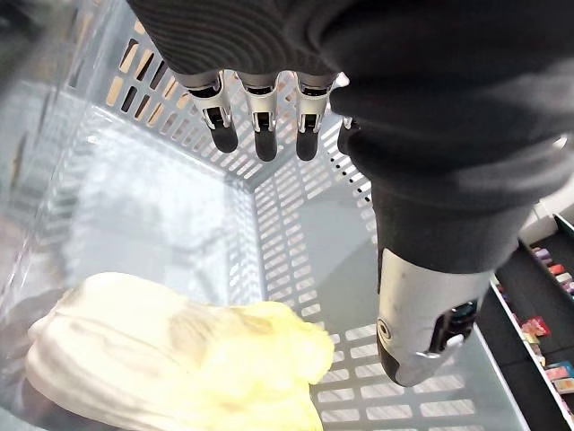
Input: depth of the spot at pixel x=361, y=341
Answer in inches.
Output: 9.2 inches
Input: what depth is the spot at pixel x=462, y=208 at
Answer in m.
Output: 0.061 meters
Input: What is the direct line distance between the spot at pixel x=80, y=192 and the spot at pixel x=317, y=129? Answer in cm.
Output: 22.6 centimeters
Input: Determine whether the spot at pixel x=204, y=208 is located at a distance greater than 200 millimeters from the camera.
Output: yes
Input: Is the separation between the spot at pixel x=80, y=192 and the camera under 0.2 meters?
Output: no
